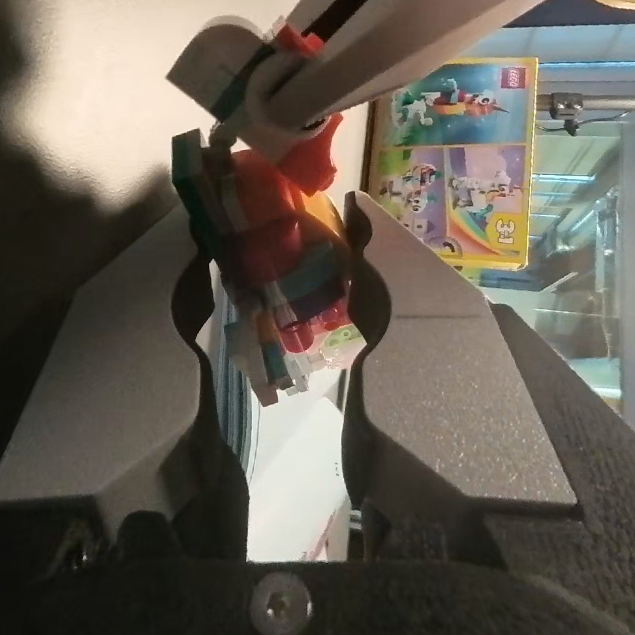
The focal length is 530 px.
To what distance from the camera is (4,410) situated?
0.074 metres

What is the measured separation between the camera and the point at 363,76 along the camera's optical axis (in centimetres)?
7.8

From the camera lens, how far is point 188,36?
0.129 m

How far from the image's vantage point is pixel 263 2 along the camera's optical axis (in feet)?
0.578

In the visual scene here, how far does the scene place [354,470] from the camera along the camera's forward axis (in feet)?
0.283

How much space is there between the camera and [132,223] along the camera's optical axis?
0.385ft

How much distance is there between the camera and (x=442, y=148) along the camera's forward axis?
0.471 metres

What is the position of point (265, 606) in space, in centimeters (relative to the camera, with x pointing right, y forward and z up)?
(-0.6, 5.7, -2.7)

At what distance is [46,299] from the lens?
0.307ft

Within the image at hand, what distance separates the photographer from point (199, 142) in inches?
3.75
